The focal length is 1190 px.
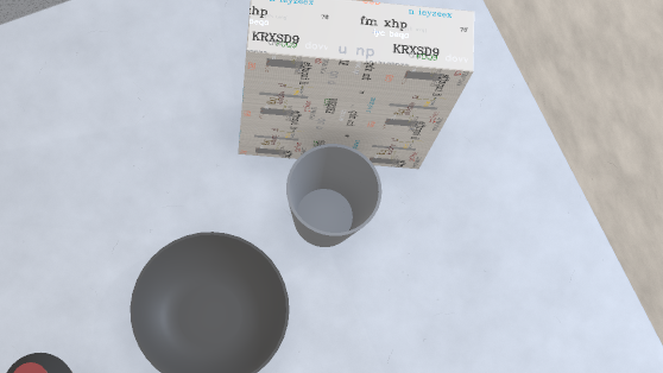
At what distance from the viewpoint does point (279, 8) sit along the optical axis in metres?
0.999

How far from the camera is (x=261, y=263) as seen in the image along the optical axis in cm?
118.3

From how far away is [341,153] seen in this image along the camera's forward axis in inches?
45.82

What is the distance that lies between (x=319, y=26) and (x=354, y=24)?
1.19 inches

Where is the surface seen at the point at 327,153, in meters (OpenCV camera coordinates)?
(-0.004, -0.032, 1.165)

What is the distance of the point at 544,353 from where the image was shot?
3.995ft

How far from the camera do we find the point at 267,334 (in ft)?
3.855

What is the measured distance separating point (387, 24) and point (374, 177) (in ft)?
0.639

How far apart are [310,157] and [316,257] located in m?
0.120

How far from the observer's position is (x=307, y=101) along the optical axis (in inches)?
42.83

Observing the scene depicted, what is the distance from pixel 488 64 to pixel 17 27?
510 mm

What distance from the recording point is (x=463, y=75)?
1009 millimetres

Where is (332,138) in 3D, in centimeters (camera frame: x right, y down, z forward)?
(0.1, -4.8, 118.1)

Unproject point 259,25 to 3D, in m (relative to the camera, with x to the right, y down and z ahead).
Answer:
(-0.060, -0.135, 0.992)

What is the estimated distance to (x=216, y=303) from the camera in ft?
3.920

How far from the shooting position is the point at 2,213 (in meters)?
1.203
